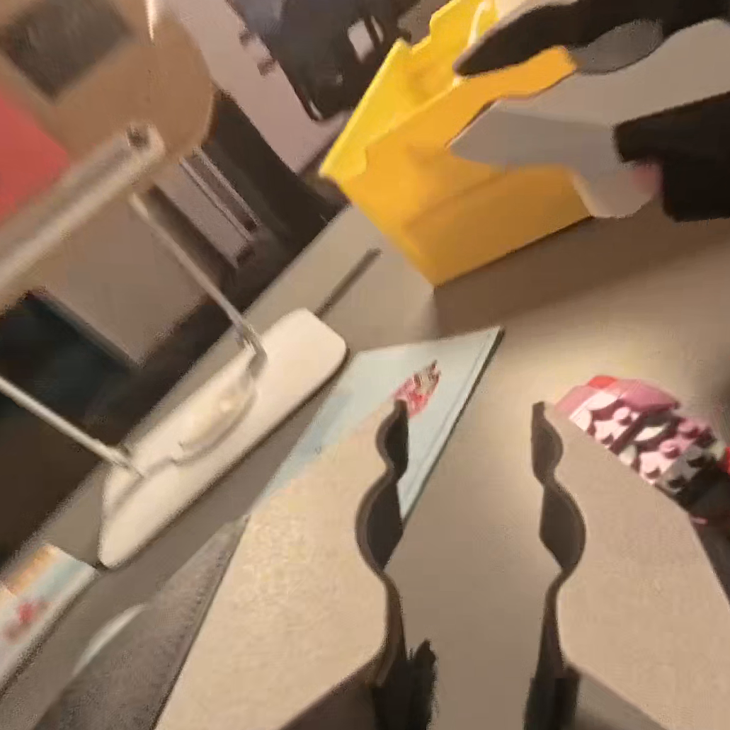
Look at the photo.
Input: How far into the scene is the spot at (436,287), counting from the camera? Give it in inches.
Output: 16.4 inches.
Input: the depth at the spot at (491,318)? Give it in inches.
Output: 13.3 inches.
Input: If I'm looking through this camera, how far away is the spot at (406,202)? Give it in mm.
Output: 375 millimeters.
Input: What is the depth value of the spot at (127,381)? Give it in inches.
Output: 155.7 inches.
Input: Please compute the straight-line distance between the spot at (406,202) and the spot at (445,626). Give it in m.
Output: 0.263 meters.
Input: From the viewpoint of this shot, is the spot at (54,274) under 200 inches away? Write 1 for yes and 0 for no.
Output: 1
